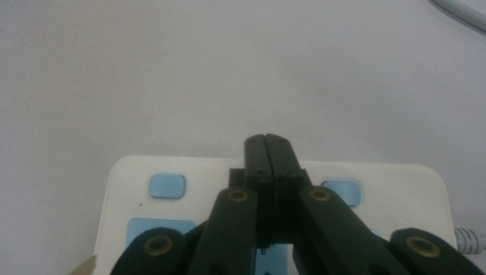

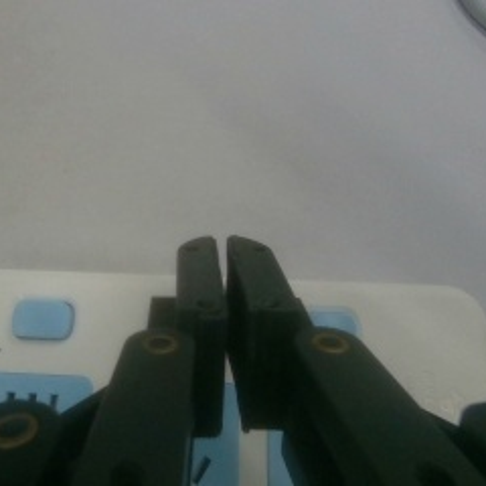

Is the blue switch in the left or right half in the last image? Left
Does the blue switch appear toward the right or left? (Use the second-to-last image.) Left
